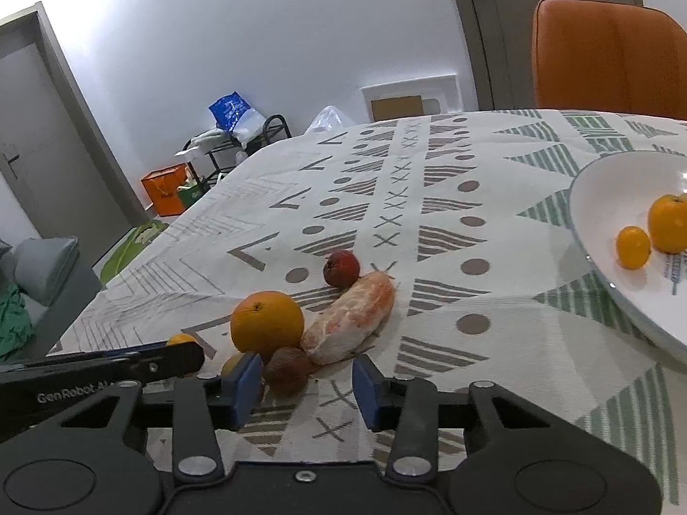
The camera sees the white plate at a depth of seven inches.
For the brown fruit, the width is one inch.
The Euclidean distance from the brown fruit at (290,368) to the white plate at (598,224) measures eight inches.
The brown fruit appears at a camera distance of seven inches.
